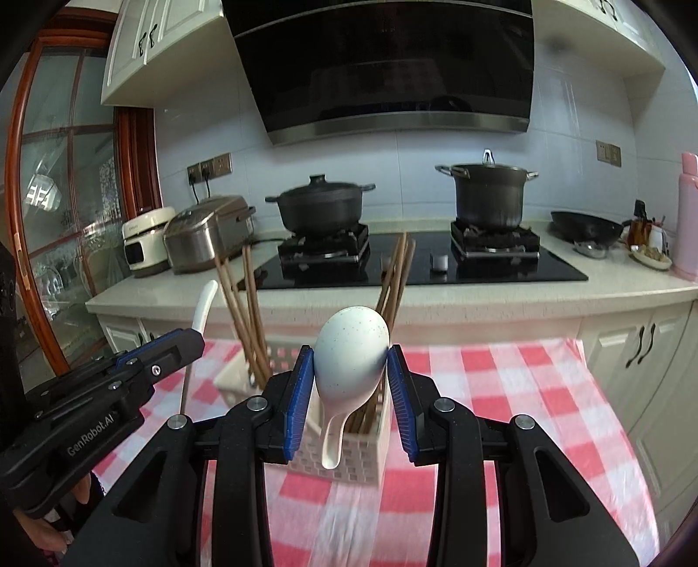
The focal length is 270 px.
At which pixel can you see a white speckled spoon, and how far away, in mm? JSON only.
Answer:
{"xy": [351, 345], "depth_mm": 112}

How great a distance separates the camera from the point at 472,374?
0.378 metres

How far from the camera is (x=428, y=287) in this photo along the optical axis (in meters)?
0.476

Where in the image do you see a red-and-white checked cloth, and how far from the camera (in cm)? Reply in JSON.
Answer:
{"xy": [502, 393], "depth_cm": 32.8}

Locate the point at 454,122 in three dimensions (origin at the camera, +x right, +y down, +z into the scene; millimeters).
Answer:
(335, -536, 705)

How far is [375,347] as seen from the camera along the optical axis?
0.379 feet

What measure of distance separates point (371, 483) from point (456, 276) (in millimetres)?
398

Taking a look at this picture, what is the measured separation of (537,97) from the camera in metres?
0.642

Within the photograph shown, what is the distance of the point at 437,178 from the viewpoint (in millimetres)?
871

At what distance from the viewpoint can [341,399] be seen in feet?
0.393

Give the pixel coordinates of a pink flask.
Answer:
[689,218]

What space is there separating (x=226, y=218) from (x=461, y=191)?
2.293 ft

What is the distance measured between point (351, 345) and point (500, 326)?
0.406 m

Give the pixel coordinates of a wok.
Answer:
(585,227)

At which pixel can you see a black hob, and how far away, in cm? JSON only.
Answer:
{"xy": [436, 271], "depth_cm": 53.1}

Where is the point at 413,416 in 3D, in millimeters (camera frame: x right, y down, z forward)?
(20, 40, 77)

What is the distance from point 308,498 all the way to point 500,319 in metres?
0.391

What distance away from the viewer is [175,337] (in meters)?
0.127

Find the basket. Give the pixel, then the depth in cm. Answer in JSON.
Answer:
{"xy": [349, 454], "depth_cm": 20.5}

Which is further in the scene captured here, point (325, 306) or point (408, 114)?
point (408, 114)

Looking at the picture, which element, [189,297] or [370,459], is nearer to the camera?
[370,459]

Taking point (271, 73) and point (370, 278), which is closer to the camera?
point (370, 278)

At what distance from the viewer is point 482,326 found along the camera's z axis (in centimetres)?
42.5
